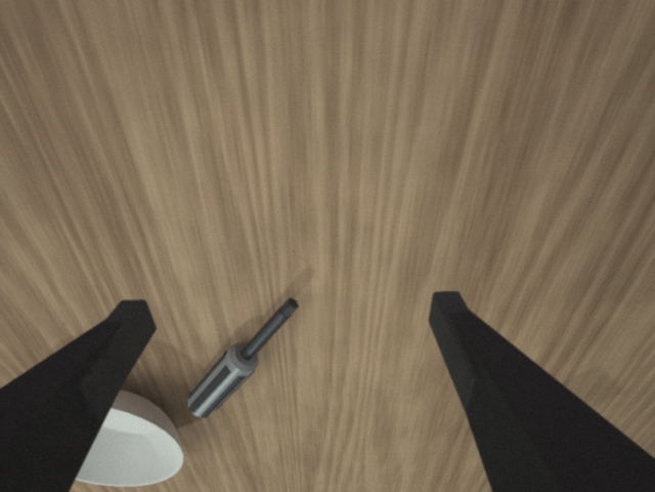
Question: From this vantage point, how far off is the screwdriver @ column 235, row 366? Roughly is fine.
Answer: It's roughly 237 mm from the lens.

Question: Judge whether the bowl @ column 133, row 446 lies more than 700 mm away from the camera. Write 1 for yes and 0 for no.
Answer: 0

Question: I'd like to know which is nearer the camera: the surface at column 534, row 111 or the surface at column 393, row 482.
Answer: Going with the surface at column 534, row 111.

Question: How distant is the bowl @ column 133, row 446 from the surface at column 265, row 216? Roughly is fine.
Answer: Around 290 mm, point to point.

Question: The screwdriver @ column 235, row 366 to the surface at column 576, row 136, how far? Roughly is fine.
Answer: My estimate is 254 mm.

